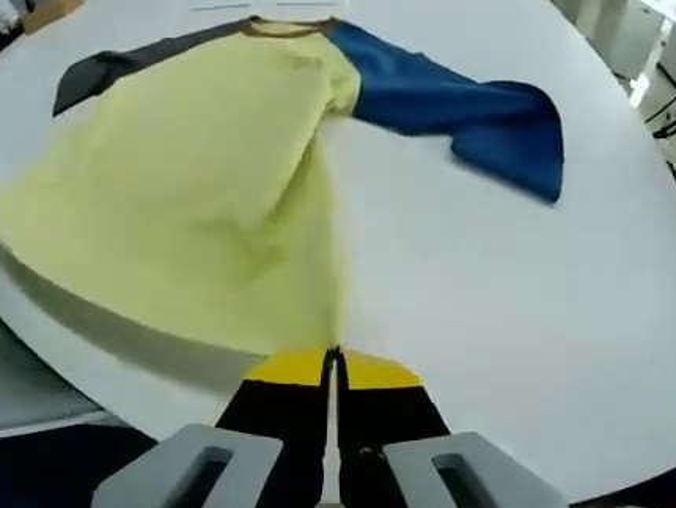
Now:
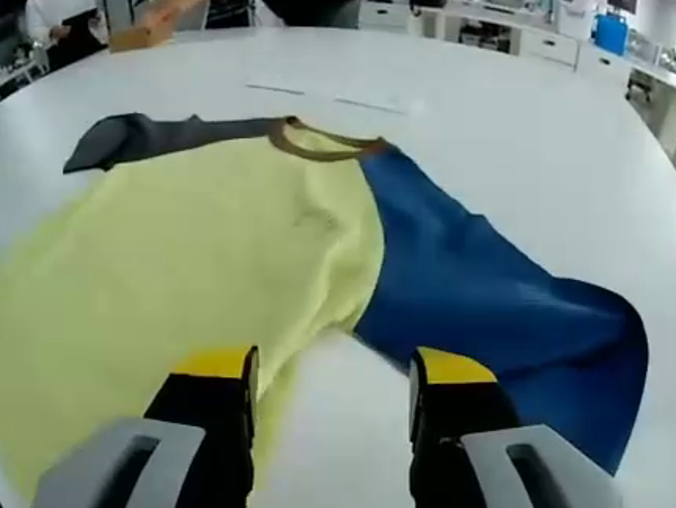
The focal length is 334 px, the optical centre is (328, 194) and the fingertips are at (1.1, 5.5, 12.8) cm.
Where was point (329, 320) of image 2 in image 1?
[330, 109]
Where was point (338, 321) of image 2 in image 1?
[338, 110]
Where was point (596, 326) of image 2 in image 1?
[518, 100]
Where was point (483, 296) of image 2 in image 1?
[434, 89]
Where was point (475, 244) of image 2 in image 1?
[420, 68]
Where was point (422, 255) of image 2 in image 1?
[385, 73]
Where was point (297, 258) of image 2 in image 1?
[298, 87]
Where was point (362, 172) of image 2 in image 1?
[326, 38]
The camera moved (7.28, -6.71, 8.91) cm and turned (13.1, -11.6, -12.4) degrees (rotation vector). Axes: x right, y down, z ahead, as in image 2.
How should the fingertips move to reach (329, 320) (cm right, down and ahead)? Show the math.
Match in image 1: (330, 109)
Lens distortion: small
With the camera's turn undone = (330, 109) rotated by (-13.1, 11.6, 12.4) degrees = (407, 195)
Shift in y = 195 - 320 = -125 px
Pixels from centre = 195 - 194 = 1 px
Depth = (focal length * move down - pixels from centre * move ahead) / shift = (334 * (-6.71) - 1 * 8.91) / (-125) = (-2241.14 - 8.91) / (-125) = -2250.05 / (-125) = 18.0 cm
Right of the camera: about 0.1 cm
Down from the camera: about 7.1 cm
From the fingertips = (right, down, depth) - fingertips = (0.1, 7.1, 18.0) - (1.1, 5.5, 12.8) = (-1.0, 1.6, 5.2) cm
Would closing now pinch that exact spot? no
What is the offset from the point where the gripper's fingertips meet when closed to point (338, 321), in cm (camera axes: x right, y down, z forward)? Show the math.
Match in image 1: (338, 110)
Lens distortion: too large to triangulate
Estimated depth: about 17.6 cm
Right of the camera: about 0.6 cm
Down from the camera: about 7.1 cm
From the fingertips = (right, down, depth) - fingertips = (0.6, 7.1, 17.6) - (1.1, 5.5, 12.8) = (-0.5, 1.6, 4.8) cm
Would closing now pinch that exact spot? no
